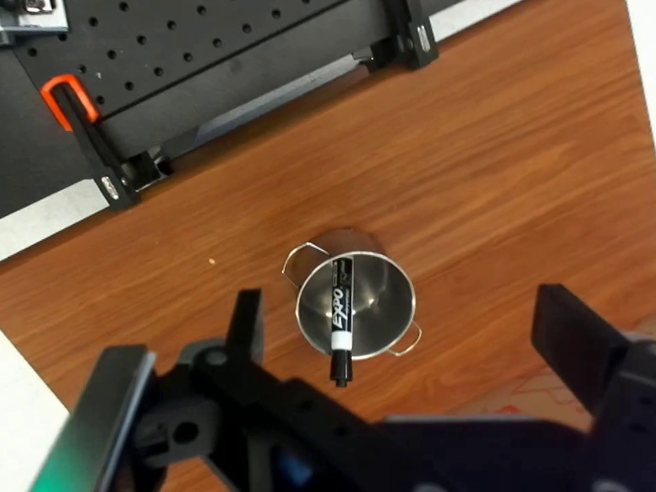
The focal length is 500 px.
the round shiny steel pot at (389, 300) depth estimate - 17.8 inches
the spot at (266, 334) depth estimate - 18.7 inches
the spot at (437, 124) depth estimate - 17.0 inches
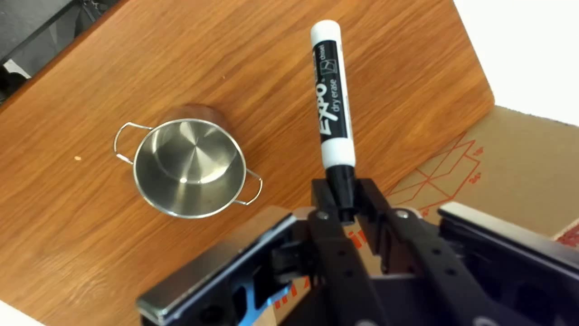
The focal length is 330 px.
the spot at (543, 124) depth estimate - 14.0 inches
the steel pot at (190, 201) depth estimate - 13.0 inches
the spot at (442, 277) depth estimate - 3.4 inches
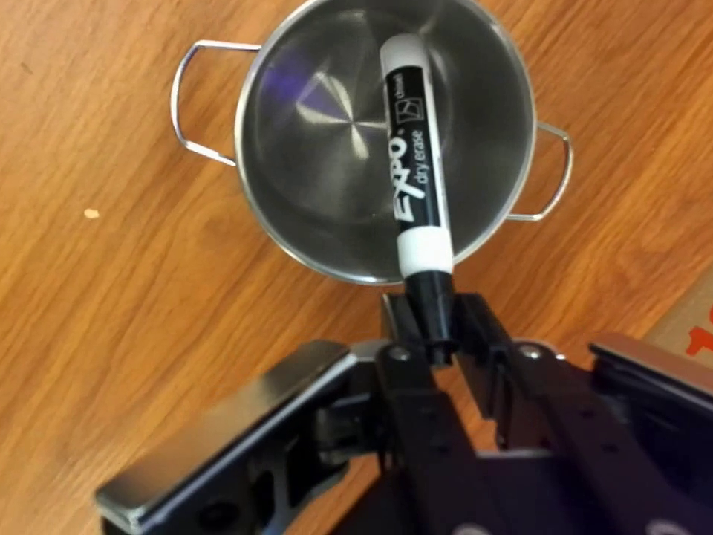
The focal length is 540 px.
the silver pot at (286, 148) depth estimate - 9.0 inches
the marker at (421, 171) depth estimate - 6.6 inches
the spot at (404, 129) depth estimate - 6.8 inches
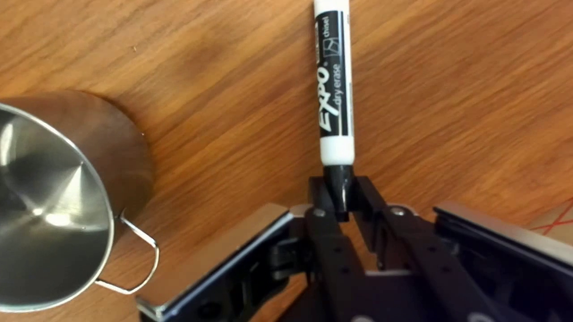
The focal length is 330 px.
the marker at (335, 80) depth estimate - 6.5 inches
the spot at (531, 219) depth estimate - 9.7 inches
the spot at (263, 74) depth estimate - 8.0 inches
